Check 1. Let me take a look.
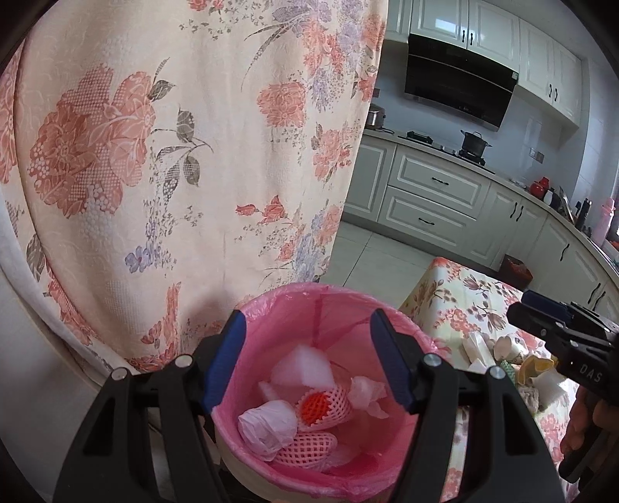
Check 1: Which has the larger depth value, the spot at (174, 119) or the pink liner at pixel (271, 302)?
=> pink liner at pixel (271, 302)
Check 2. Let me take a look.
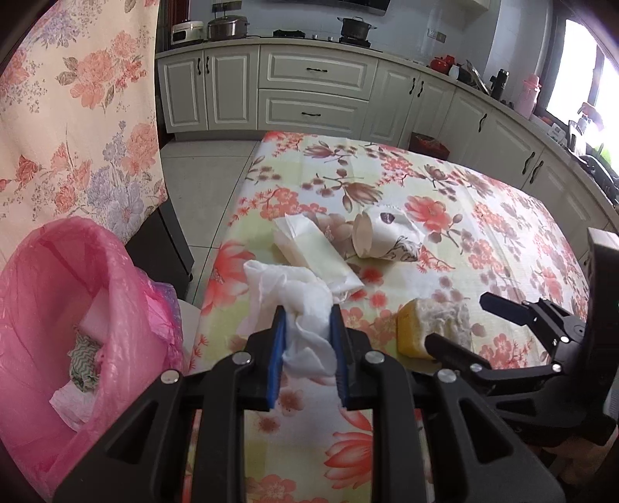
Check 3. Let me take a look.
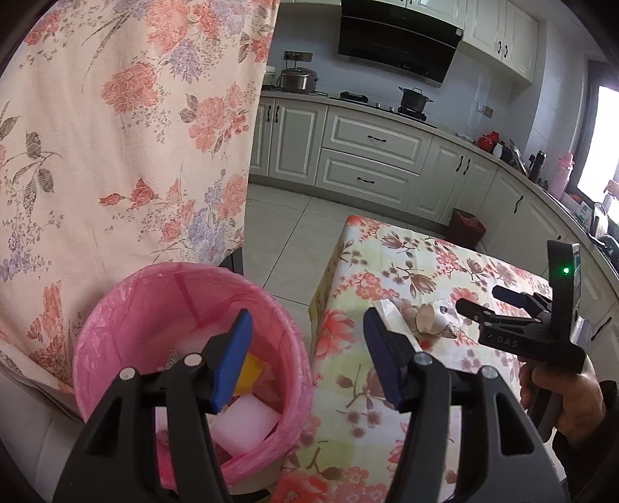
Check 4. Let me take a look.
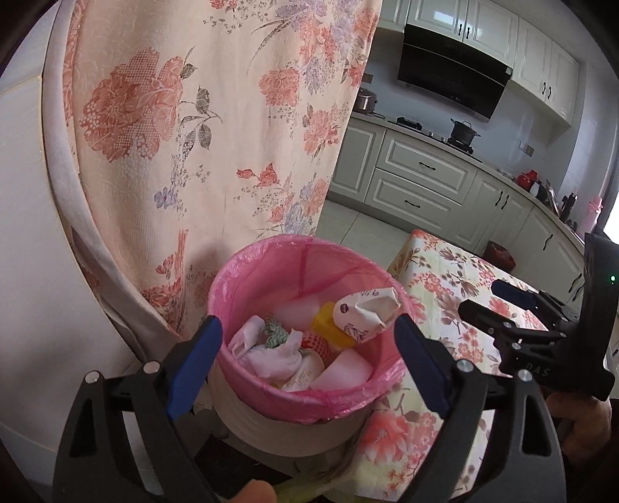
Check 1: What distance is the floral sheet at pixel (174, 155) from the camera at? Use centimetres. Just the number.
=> 17.3
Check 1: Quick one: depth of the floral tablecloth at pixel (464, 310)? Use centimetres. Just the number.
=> 39.1
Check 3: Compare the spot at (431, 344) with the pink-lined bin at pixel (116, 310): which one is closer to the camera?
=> pink-lined bin at pixel (116, 310)
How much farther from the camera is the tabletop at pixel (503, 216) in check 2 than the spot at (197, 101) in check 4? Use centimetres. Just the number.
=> 14.2
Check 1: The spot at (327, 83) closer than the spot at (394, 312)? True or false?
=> False
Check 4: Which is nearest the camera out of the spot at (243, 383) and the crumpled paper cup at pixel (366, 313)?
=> spot at (243, 383)
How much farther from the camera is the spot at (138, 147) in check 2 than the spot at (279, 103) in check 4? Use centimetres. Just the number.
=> 8.2
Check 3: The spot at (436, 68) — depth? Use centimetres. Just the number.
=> 126.2
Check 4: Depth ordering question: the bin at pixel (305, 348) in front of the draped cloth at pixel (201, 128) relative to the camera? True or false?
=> False
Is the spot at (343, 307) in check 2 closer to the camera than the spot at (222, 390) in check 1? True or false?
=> False
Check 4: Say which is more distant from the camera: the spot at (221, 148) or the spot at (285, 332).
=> spot at (285, 332)
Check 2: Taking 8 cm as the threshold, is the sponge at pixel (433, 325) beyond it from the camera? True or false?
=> True
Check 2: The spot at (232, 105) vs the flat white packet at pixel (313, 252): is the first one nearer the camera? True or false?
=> False
